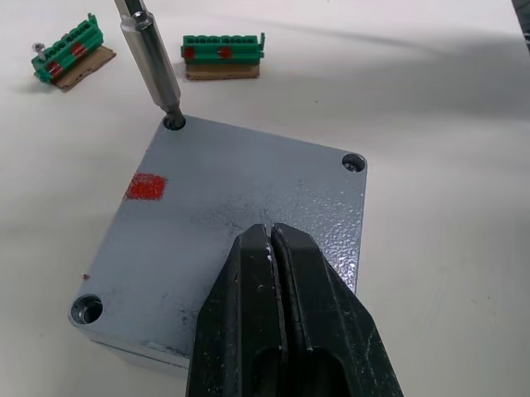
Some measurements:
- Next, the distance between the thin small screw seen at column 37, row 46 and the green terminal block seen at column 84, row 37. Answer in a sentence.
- The green terminal block seen at column 84, row 37 lies at a distance from the thin small screw seen at column 37, row 46 of about 2.9cm.
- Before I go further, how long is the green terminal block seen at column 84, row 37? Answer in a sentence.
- The span of the green terminal block seen at column 84, row 37 along its longest direction is 4.5cm.
